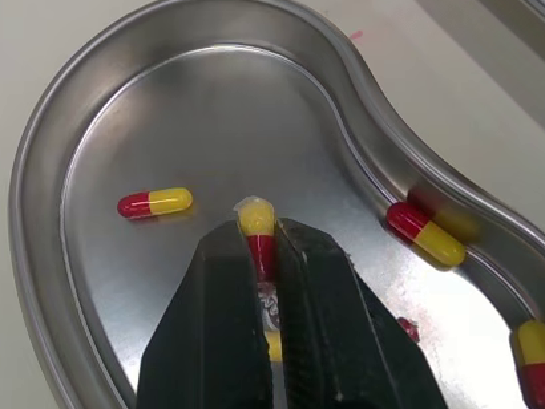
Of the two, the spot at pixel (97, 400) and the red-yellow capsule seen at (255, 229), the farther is the spot at pixel (97, 400).
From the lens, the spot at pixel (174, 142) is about 0.168 meters away.
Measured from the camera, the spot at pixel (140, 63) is 0.175 meters away.
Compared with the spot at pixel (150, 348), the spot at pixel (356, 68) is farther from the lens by 0.082 meters.
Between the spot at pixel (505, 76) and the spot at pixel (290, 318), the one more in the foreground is the spot at pixel (290, 318).
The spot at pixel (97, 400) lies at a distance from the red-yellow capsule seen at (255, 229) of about 0.068 meters.
